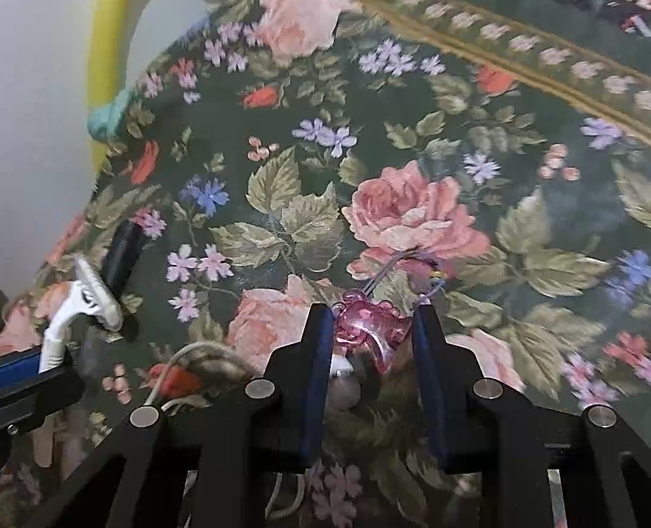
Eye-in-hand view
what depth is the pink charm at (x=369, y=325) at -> 4.7 in
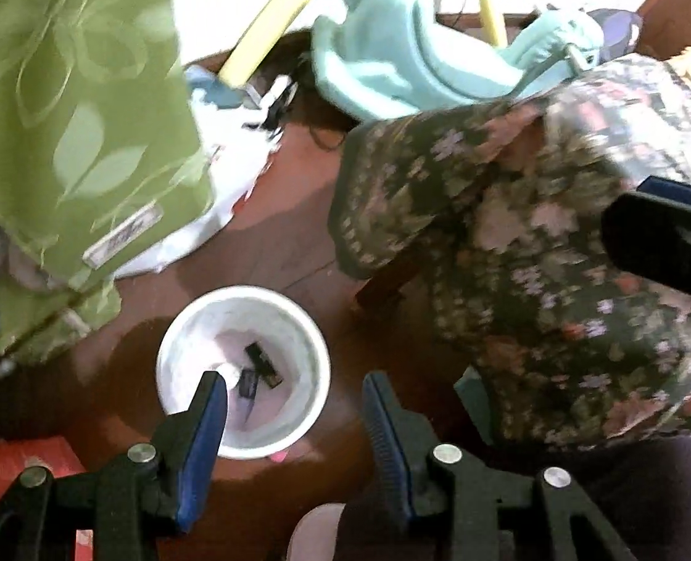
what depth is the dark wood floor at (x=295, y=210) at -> 26.4 in
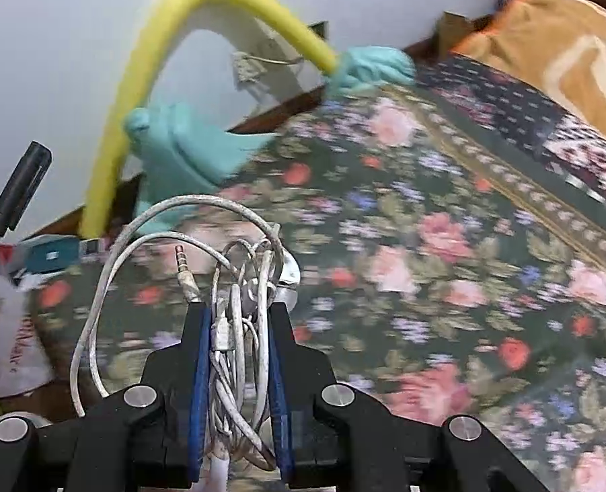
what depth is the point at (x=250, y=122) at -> 44.1 in
